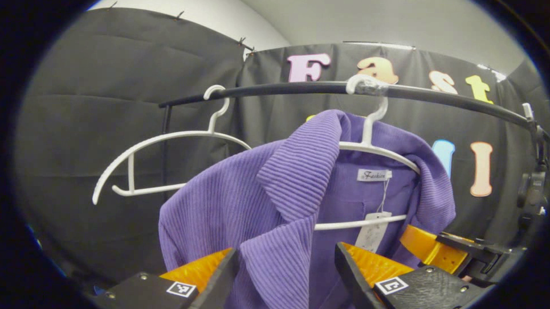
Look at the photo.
Prompt: Is pixel (362, 237) less than 9.4 cm out from the lens?
Response: no

Prompt: Say the depth of pixel (276, 52). In centimetres, please.
Response: The z-distance from the camera to pixel (276, 52) is 115.3 cm.

Prompt: Figure out the depth difference between pixel (354, 159) and the closer pixel (192, 279)
In centimetres, please.
Response: Behind pixel (192, 279), at a greater camera distance, sits pixel (354, 159), by 12.3 cm.

